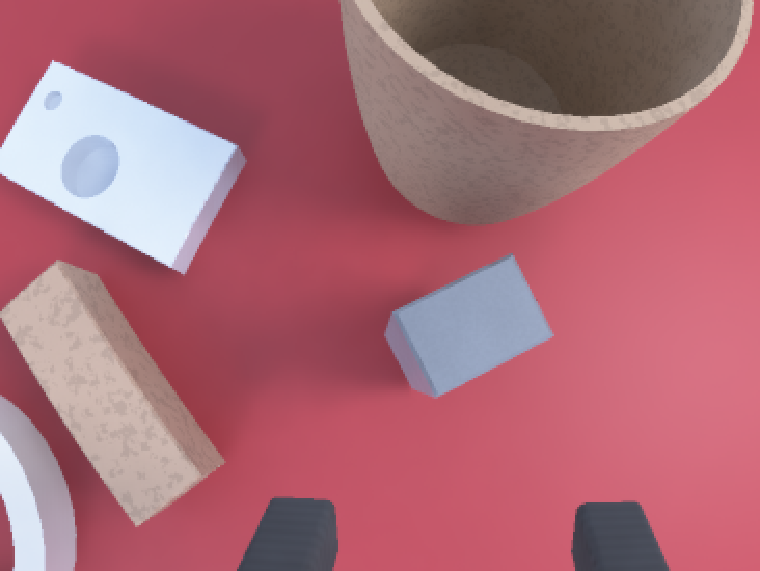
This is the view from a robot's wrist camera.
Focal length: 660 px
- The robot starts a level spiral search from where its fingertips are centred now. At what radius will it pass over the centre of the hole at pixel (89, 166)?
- About 13.7 centimeters.
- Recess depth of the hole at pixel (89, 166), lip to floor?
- About 1.2 centimeters.
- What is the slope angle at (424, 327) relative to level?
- About 0 deg.
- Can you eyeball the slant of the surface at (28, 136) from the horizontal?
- About 0 deg.
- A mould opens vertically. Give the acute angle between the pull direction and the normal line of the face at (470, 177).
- About 87 deg.
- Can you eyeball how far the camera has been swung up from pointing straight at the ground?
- About 8 deg.
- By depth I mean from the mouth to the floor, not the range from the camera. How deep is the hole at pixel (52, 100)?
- About 0.4 centimeters.
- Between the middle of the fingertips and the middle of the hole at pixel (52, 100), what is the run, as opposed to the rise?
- About 16.6 centimeters.
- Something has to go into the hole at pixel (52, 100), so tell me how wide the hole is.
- About 0.7 centimeters.
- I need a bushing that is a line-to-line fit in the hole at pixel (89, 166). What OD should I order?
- About 2.1 centimeters.
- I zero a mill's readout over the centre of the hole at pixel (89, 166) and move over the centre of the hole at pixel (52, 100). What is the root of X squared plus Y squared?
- About 3.0 centimeters.
